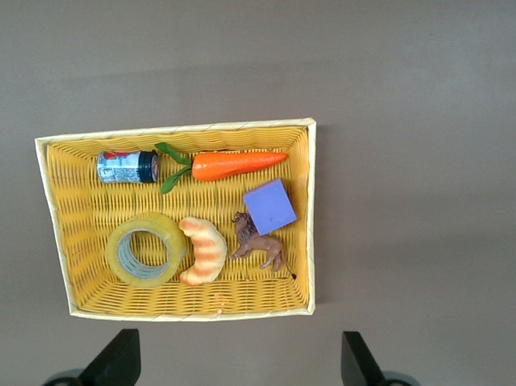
Q: Please work out how wide the tape is. (Unit: cm)
A: Approximately 12.0 cm.
Q: Judging by the image, how wide do you think the basket is, in cm?
A: Approximately 38.4 cm.
Q: The basket at (88, 208) from the tape at (133, 272), distance, in cm?
A: Approximately 13.1 cm.
